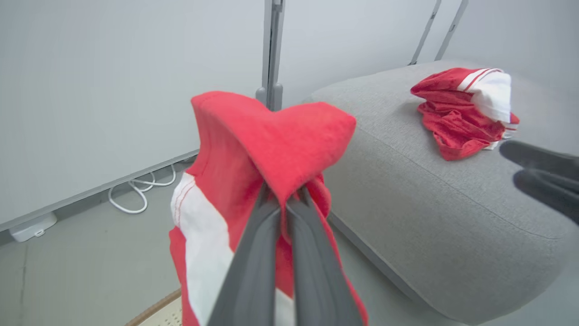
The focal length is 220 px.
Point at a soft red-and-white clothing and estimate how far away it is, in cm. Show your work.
Pixel: (469, 119)
Edges: (455, 67), (481, 149)
Span in the image = sqrt((481 - 455)^2 + (149 - 67)^2) = 86 px
Actual span ≈ 14.1 cm
Depth = focal length * actual span / span in the image = 220 * 14.1 / 86 = 36.1 cm
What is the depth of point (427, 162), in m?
0.36
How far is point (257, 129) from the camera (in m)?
0.09
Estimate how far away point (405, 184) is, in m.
0.38
